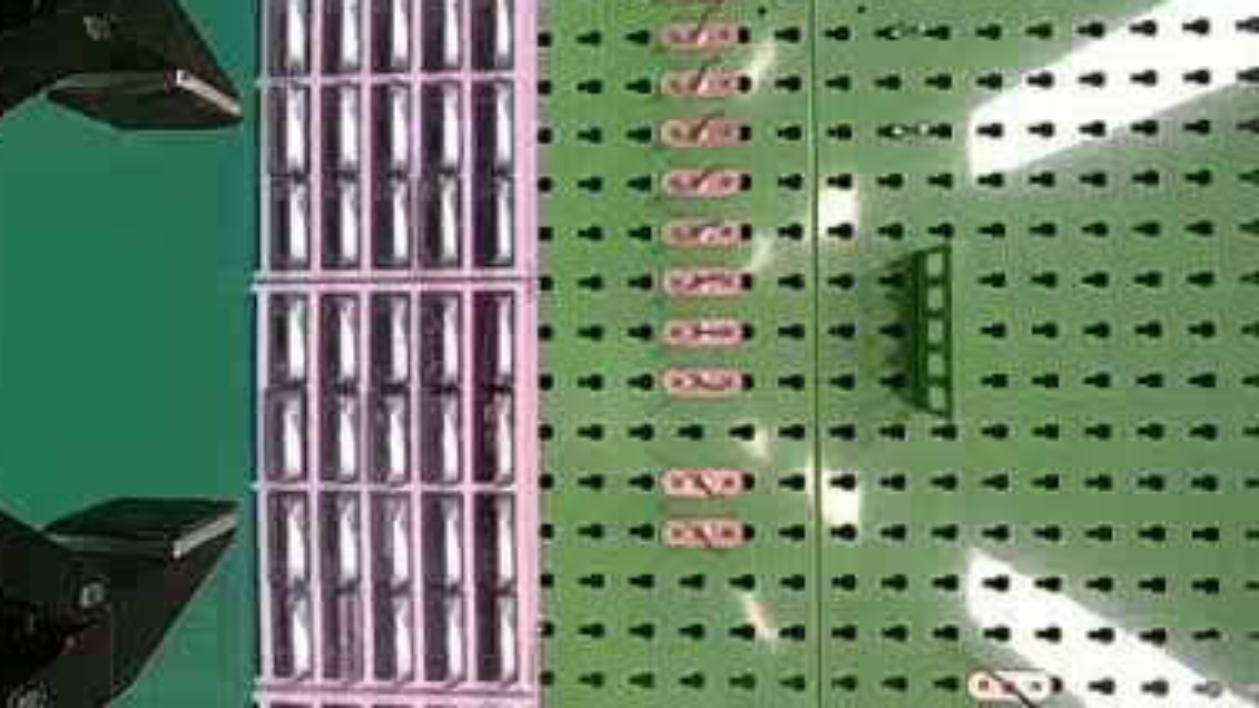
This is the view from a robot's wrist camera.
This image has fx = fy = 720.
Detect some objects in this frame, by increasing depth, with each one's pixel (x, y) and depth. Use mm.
silver metal part: [505, 559]; 568 mm
silver metal part: [505, 606]; 569 mm
silver metal part: [445, 188]; 569 mm
silver metal part: [502, 409]; 570 mm
silver metal part: [449, 412]; 571 mm
silver metal part: [288, 409]; 574 mm
silver metal part: [502, 128]; 574 mm
silver metal part: [395, 519]; 576 mm
silver metal part: [345, 345]; 578 mm
silver metal part: [345, 445]; 578 mm
silver metal part: [292, 135]; 578 mm
silver metal part: [348, 509]; 579 mm
silver metal part: [402, 121]; 580 mm
silver metal part: [288, 359]; 580 mm
silver metal part: [348, 192]; 582 mm
silver metal part: [348, 98]; 584 mm

